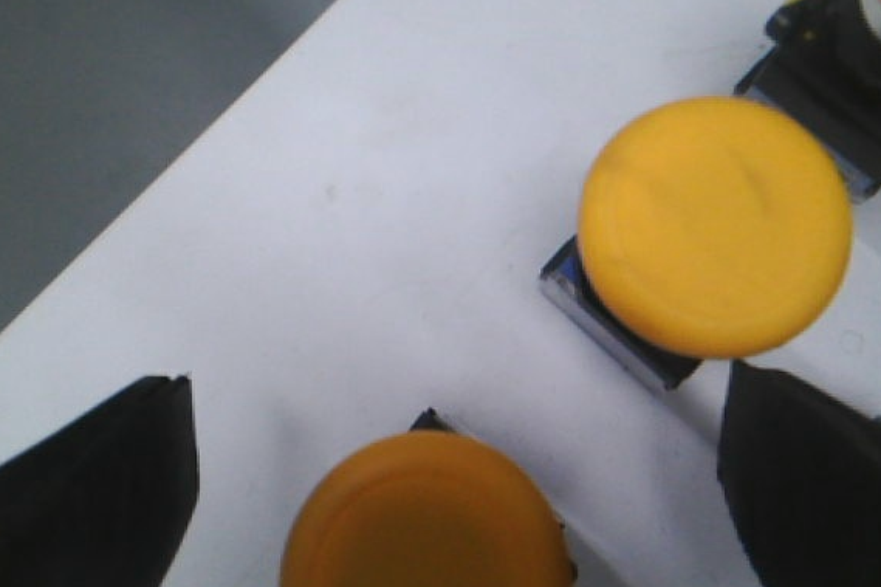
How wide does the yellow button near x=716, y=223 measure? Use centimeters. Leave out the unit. 3.8
